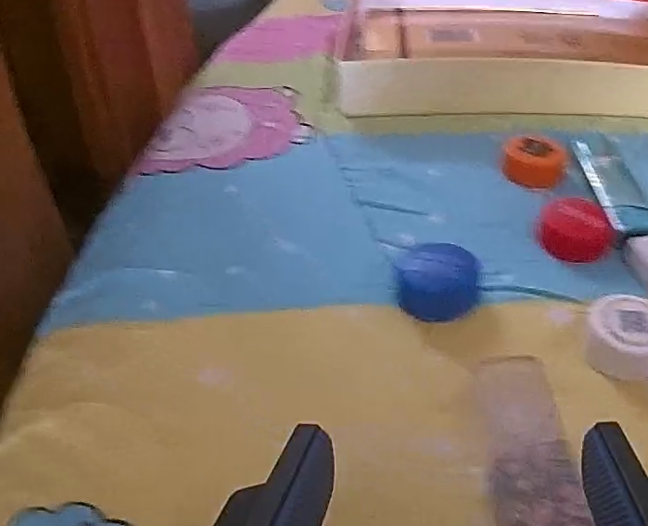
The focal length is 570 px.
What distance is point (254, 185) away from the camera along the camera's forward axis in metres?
0.266

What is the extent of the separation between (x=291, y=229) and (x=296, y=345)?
6.5 cm

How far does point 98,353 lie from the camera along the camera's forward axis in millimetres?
195

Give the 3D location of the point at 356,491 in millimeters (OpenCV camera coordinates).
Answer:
(7, 61, 144)

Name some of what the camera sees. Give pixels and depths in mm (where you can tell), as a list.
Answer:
- shallow orange-rimmed tray [563,93]: 289 mm
- clear speckled box [544,521]

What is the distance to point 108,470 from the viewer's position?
157mm

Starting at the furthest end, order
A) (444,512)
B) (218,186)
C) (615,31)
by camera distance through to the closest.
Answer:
(615,31) → (218,186) → (444,512)

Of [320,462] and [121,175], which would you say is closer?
[320,462]

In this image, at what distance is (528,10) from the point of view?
0.458 metres

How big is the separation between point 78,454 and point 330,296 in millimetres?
103

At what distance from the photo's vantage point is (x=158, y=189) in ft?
0.899

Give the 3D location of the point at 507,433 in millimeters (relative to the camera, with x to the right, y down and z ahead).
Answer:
(45, 43, 132)

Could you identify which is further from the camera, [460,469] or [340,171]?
[340,171]

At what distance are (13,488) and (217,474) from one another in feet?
0.238

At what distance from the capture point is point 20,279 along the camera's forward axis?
0.777ft

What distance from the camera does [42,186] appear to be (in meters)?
0.255

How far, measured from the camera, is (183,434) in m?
0.165

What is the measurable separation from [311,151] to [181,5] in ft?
0.632
